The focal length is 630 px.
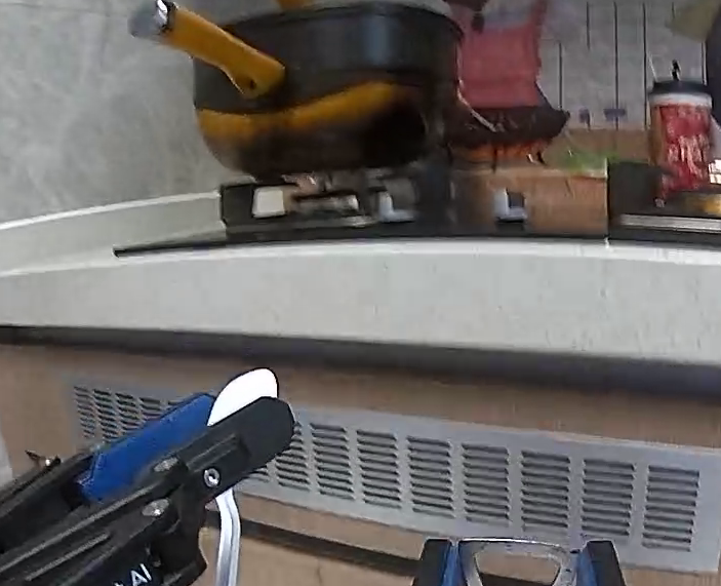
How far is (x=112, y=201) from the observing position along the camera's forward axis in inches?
34.51

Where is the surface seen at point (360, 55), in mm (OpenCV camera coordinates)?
(-9, -230, 586)

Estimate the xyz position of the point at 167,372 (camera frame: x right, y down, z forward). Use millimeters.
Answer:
(-160, 59, 501)

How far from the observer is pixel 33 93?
73.8 cm

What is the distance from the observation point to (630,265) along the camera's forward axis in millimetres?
280

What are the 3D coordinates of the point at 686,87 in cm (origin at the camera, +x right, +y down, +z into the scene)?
(38.6, -27.2, 68.5)

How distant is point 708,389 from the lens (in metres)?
0.29

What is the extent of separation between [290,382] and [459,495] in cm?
13.9

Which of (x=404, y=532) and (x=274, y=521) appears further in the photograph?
(x=274, y=521)

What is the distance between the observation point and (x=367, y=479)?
0.41 meters

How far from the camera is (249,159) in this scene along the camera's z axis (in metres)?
0.67

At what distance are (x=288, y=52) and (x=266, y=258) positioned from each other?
10.87 inches

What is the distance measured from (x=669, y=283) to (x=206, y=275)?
291mm

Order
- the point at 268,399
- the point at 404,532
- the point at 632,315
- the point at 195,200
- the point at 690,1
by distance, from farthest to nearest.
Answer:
the point at 195,200 > the point at 690,1 > the point at 404,532 > the point at 632,315 > the point at 268,399

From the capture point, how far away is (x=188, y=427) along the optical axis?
0.21 meters

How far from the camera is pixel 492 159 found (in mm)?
913

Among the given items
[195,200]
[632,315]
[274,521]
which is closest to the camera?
[632,315]

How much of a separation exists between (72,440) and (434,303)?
1.524 feet

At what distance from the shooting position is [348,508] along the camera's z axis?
1.395ft

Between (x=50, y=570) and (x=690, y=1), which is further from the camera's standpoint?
(x=690, y=1)

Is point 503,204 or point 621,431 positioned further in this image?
point 503,204

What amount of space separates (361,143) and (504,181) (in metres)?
0.34

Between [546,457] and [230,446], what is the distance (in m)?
0.23
